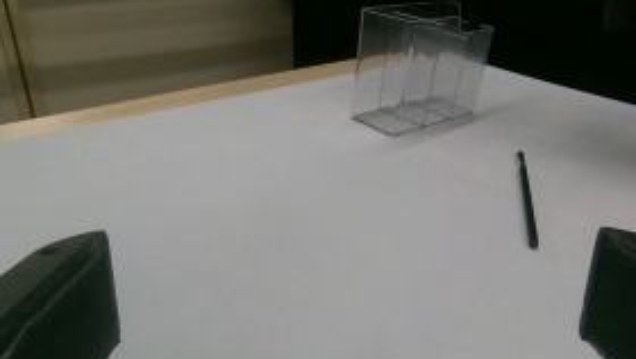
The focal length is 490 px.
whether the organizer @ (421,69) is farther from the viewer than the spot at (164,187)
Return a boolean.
True

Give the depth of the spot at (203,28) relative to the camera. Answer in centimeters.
170.0 centimeters

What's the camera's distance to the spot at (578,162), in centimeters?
43.1 centimeters

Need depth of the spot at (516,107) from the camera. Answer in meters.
0.547 meters

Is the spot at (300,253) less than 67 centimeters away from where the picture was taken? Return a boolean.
True

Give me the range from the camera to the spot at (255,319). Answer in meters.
0.235 meters

